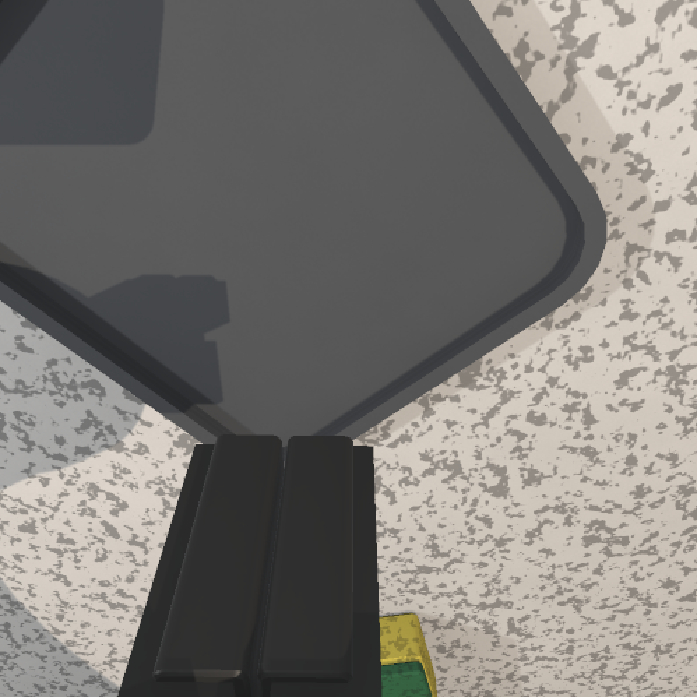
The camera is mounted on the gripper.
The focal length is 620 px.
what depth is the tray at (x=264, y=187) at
17.1 cm.
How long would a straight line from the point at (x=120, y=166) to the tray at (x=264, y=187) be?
3.8 cm.
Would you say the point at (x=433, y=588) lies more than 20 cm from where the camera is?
Yes.
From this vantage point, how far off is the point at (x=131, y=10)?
14.7 cm.
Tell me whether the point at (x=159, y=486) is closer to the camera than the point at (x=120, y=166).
No.
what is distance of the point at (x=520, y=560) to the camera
27.1 cm.
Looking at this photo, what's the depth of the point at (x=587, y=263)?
17.6 cm.
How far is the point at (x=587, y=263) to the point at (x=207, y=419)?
13.3 cm.
